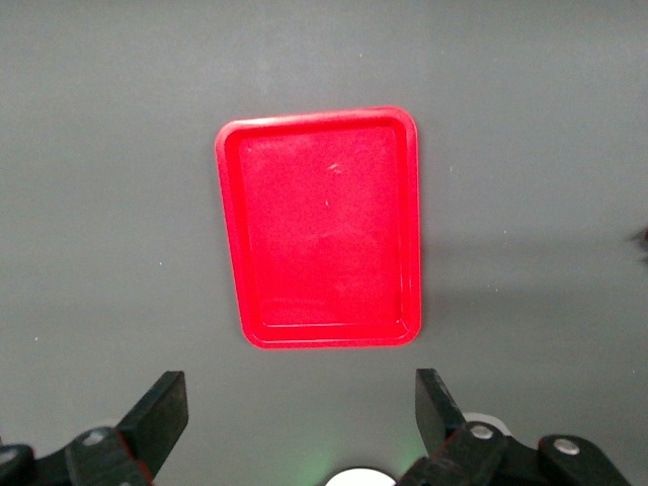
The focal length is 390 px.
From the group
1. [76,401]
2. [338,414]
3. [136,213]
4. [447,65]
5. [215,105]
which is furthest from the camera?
[76,401]

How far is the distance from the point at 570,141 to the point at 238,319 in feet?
1.74

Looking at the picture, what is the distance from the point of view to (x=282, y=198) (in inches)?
21.86

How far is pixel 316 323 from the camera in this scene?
603mm

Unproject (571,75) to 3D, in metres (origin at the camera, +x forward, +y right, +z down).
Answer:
(0.482, 0.303, -0.213)

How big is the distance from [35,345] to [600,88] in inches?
36.63

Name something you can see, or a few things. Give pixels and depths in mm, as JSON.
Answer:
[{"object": "red tray", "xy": [317, 228], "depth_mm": 562}]

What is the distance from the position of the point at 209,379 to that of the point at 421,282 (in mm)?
381

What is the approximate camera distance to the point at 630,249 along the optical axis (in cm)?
53.1

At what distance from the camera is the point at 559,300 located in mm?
559

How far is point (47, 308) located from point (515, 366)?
2.476 feet

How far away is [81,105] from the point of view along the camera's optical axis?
54.8cm

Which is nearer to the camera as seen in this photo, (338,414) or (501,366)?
(501,366)

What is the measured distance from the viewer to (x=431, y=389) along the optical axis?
0.428ft

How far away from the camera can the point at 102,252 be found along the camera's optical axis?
1.987ft

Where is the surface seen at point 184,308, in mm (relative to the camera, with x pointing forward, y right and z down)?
(618, -225, 96)

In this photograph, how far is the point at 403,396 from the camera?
624 mm
